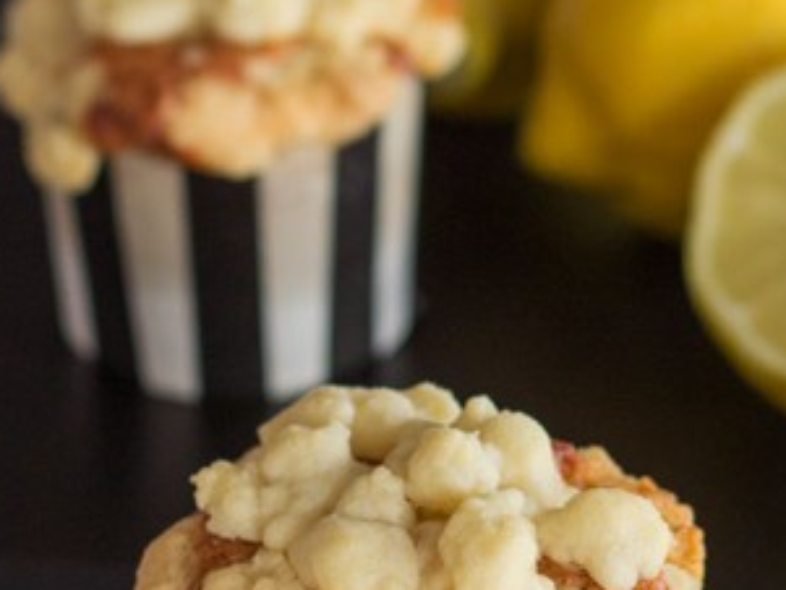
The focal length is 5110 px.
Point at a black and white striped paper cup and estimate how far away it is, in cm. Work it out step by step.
Pixel: (246, 264)
Endpoints: (56, 304), (419, 225)
Apparent size = sqrt((419 - 56)^2 + (304 - 225)^2) = 371 px
True size ≈ 5.8 cm
Distance from the camera = focal length * true size / apparent size = 5110 * 5.8 / 371 = 79.9 cm
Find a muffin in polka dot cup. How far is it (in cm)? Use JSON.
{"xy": [408, 583], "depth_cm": 61.7}
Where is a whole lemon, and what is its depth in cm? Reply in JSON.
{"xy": [724, 14], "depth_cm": 82.4}
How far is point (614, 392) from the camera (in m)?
0.814
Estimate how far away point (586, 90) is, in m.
0.832
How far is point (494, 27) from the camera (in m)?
0.865
